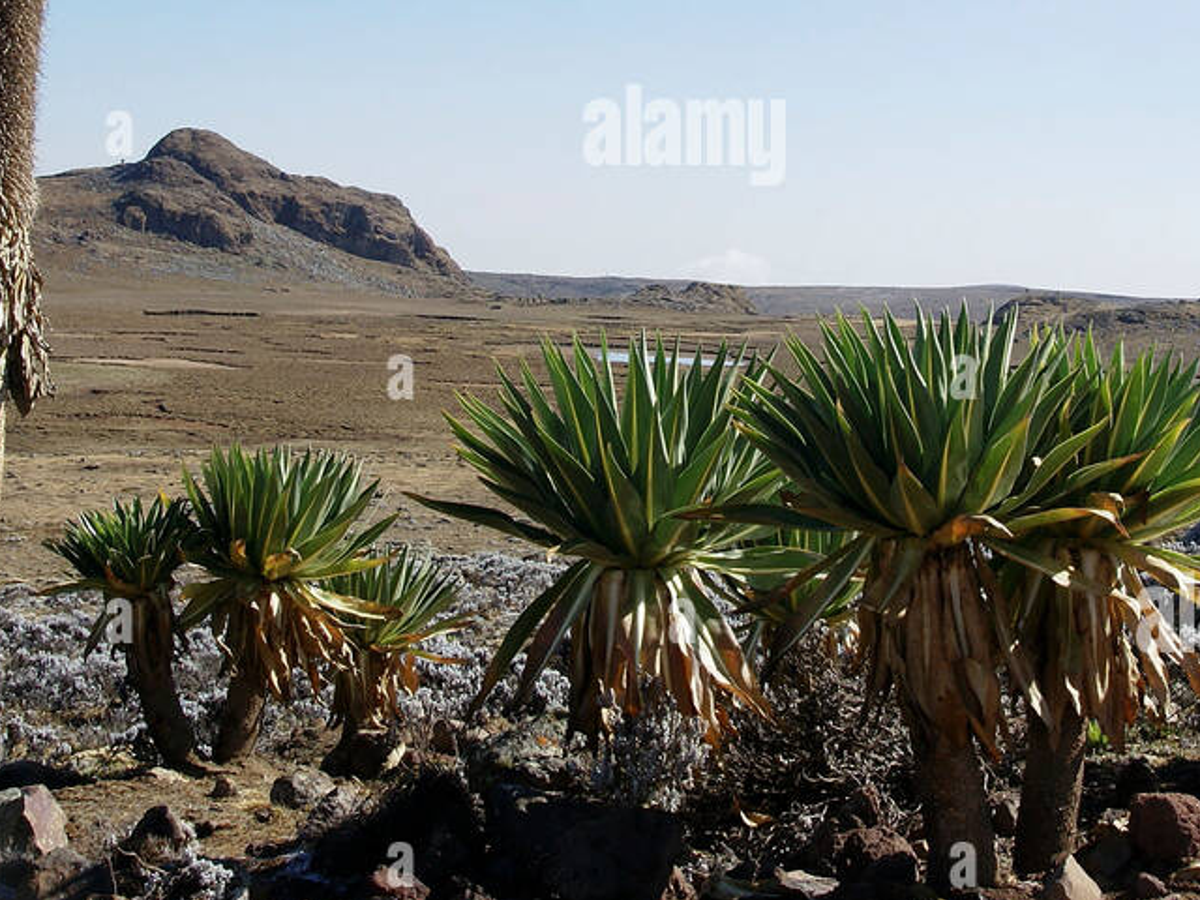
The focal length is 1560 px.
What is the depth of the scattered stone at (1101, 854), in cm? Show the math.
Edges: (1108, 810), (1108, 890)
True span: about 30.3 cm
Span in the image = 890 - 810 = 80 px
Distance from the camera = focal length * true span / span in the image = 1560 * 30.3 / 80 = 590.9 cm
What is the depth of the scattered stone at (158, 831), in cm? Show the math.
Edges: (168, 807), (131, 856)
True span: about 24.8 cm
Span in the image = sqrt((168 - 131)^2 + (856 - 807)^2) = 61 px
Distance from the camera = focal length * true span / span in the image = 1560 * 24.8 / 61 = 634.2 cm
